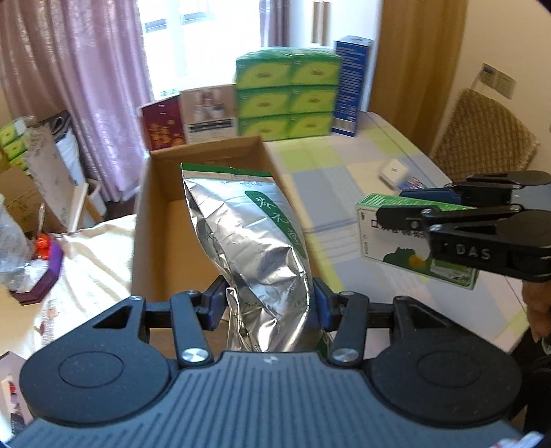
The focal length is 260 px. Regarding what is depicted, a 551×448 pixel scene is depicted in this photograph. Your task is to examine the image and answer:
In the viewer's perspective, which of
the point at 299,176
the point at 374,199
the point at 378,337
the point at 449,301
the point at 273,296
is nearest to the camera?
the point at 273,296

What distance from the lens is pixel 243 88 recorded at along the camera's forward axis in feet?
1.770

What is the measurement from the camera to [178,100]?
52.3 centimetres

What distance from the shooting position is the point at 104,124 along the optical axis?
49.39 inches

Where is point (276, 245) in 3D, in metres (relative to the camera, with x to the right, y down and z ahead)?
(0.003, 0.014, 0.135)

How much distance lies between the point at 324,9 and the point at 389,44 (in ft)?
1.203

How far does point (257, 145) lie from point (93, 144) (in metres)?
1.357

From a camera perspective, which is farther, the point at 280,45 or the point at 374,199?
the point at 280,45

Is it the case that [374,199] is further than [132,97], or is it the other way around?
[132,97]

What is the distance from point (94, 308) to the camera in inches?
23.71

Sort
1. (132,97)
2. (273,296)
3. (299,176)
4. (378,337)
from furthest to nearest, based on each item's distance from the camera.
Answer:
1. (132,97)
2. (299,176)
3. (378,337)
4. (273,296)

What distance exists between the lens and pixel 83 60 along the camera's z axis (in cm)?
92.3

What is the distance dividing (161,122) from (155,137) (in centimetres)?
3.9

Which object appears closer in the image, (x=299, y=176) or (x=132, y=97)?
(x=299, y=176)

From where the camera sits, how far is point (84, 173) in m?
1.348

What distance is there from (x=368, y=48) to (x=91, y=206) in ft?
4.655

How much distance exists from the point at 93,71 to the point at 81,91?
0.129 metres

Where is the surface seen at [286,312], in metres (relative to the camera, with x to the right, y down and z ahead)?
(0.008, 0.047, 0.123)

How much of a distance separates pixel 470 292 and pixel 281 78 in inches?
24.14

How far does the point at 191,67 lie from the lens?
139.3cm

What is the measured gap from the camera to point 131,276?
0.254 metres

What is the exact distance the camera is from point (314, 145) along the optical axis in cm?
66.8

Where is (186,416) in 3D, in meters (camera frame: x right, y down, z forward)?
(-0.017, 0.040, 0.039)
